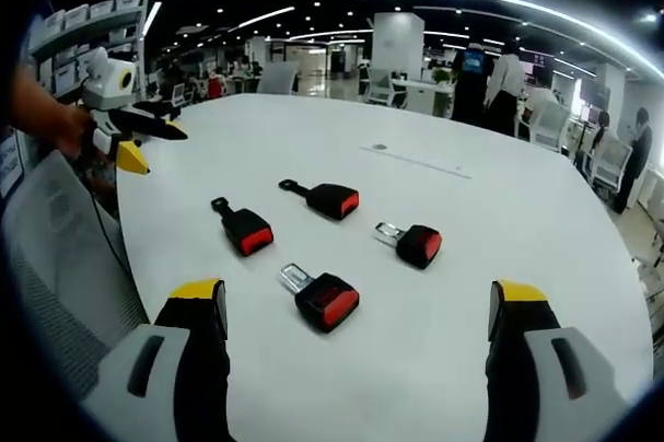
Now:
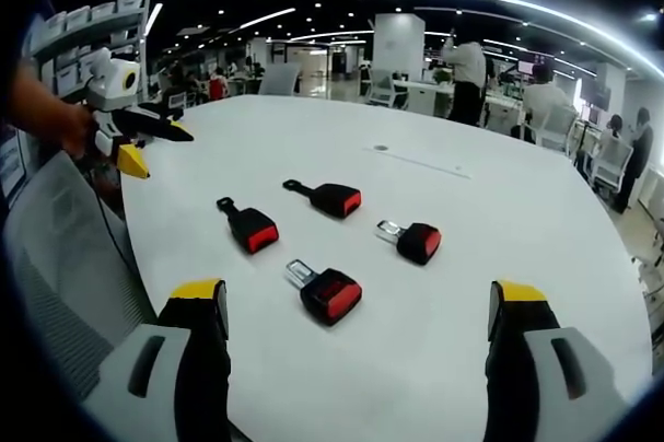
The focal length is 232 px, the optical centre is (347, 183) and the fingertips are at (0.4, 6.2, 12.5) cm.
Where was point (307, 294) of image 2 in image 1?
[302, 301]
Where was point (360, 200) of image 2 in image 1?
[358, 201]
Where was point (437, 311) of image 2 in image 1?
[437, 315]
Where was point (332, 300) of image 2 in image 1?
[328, 307]
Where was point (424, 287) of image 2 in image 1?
[424, 291]
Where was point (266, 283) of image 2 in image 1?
[260, 288]
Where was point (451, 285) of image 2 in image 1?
[451, 288]
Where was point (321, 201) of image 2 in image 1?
[317, 202]
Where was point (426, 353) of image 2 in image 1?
[425, 359]
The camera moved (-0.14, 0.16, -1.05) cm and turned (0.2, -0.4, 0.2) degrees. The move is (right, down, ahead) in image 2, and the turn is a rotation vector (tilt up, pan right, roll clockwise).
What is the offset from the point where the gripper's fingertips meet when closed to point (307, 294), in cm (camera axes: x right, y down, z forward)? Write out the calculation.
Match in image 1: (302, 301)
Lens distortion: too large to triangulate
Estimated depth ≈ 20.7 cm
Right of the camera ≈ -3.9 cm
Down from the camera ≈ 11.0 cm
From the fingertips = (right, down, depth) − fingertips = (-3.9, 11.0, 20.7) − (0.4, 6.2, 12.5) = (-4.3, 4.8, 8.2) cm
Is that point where the fingertips would close? no
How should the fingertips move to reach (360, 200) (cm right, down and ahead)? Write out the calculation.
Match in image 1: (358, 201)
Lens distortion: small
With the camera's turn undone = (358, 201) rotated by (-0.2, 0.4, -0.2) degrees = (360, 202)
Parallax in y = 202 − 200 = 2 px, too small to triangulate
Estimated depth ≈ 37.8 cm
Right of the camera ≈ 2.0 cm
Down from the camera ≈ 2.9 cm
From the fingertips = (right, down, depth) − fingertips = (2.0, 2.9, 37.8) − (0.4, 6.2, 12.5) = (1.6, -3.3, 25.3) cm
Is that point where the fingertips would close? no
